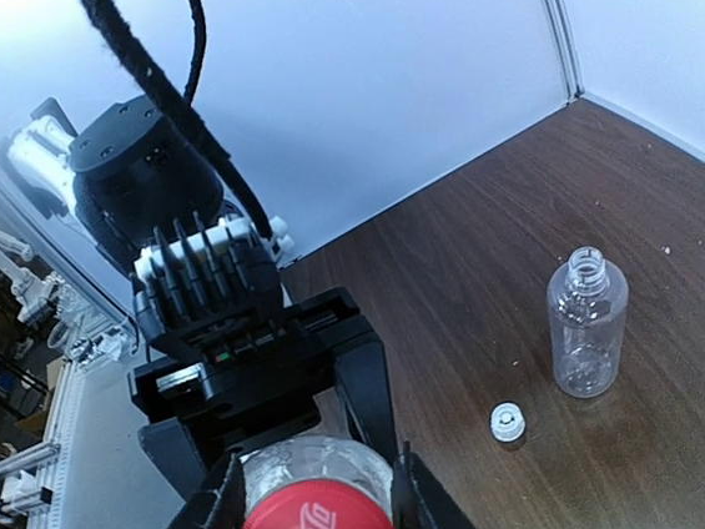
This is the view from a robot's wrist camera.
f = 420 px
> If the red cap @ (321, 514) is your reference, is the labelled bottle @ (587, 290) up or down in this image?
Up.
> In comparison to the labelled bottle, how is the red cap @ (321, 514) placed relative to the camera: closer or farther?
Closer.
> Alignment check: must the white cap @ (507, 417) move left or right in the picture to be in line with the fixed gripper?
Left.
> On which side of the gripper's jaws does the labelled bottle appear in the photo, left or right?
Right.
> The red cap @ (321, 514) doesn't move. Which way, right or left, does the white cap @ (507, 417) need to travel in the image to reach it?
Left.
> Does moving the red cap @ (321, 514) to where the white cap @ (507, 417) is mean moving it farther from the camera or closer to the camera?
Farther.
